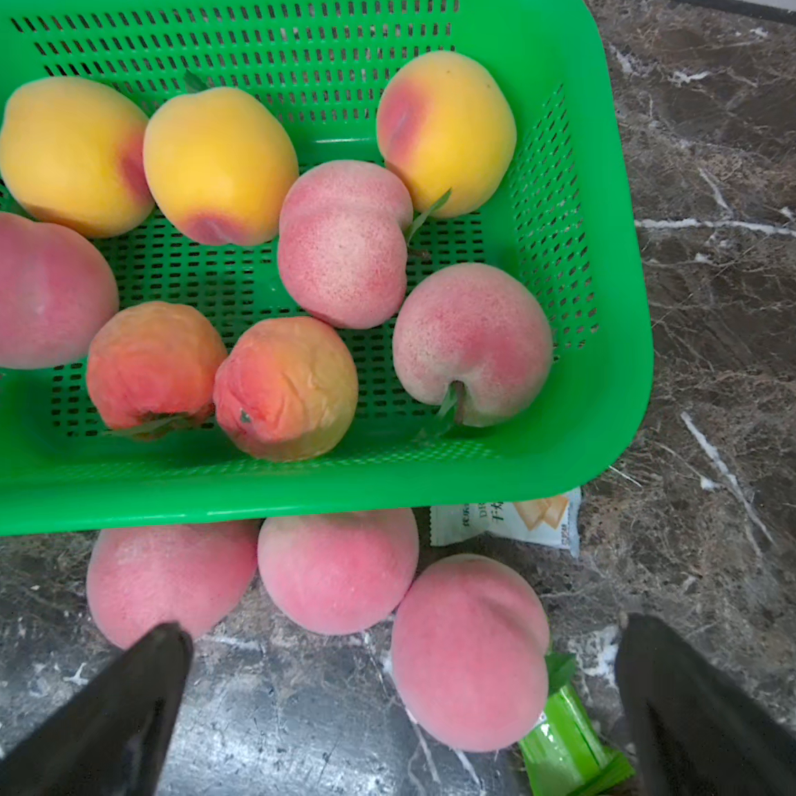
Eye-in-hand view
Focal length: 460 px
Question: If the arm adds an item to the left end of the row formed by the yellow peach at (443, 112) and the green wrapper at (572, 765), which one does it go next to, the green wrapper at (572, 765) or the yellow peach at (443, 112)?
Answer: the yellow peach

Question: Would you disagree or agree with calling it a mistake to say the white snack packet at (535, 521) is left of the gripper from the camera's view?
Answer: agree

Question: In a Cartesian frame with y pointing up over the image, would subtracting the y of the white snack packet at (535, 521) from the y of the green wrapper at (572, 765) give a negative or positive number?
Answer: negative

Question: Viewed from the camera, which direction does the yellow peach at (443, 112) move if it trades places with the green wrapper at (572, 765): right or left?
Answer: right

